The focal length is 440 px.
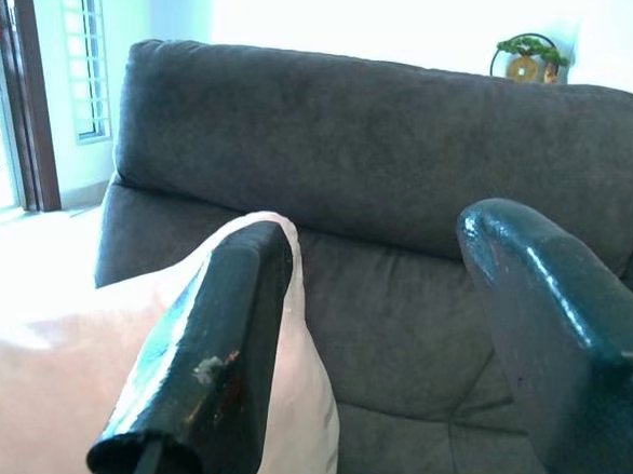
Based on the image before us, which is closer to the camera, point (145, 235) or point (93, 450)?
point (93, 450)

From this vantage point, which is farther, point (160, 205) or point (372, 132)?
point (160, 205)

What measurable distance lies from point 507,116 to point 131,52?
0.491 metres

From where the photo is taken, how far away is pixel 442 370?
50.0 cm

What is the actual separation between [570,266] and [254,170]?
1.545 feet

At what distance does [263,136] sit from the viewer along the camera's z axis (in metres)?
0.506

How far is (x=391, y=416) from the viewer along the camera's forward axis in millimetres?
509

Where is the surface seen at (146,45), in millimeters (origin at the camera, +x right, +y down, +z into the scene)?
(-232, -260, 580)

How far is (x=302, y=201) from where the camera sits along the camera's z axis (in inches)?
20.27

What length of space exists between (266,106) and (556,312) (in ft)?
1.571

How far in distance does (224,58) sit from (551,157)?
393mm

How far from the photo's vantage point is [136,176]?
575 mm

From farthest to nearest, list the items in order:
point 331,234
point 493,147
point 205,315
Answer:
point 331,234
point 493,147
point 205,315

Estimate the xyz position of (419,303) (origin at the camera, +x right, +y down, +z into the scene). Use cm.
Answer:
(11.8, 7.6, 50.7)

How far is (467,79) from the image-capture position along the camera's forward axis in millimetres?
496

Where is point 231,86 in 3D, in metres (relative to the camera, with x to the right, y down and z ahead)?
(-0.102, -0.181, 0.515)

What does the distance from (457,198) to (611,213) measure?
0.528 ft

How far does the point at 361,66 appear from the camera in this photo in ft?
1.669

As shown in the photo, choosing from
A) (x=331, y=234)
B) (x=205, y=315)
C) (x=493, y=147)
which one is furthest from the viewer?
(x=331, y=234)

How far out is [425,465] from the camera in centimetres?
50.1

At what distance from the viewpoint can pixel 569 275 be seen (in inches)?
2.61

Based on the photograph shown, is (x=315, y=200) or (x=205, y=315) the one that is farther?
(x=315, y=200)

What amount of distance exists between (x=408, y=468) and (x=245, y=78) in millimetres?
493
